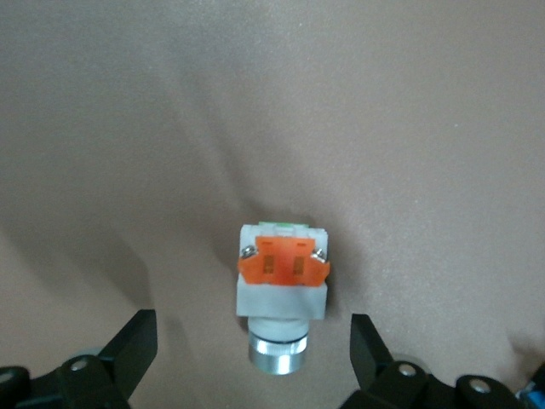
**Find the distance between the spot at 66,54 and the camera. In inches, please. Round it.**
6 in

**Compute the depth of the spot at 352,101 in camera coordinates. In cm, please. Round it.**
15 cm

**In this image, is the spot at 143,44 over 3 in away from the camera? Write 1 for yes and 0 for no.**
1

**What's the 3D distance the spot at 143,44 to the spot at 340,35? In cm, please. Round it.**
9 cm

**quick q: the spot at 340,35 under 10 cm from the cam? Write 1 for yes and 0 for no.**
0

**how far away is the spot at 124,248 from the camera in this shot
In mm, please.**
159 mm

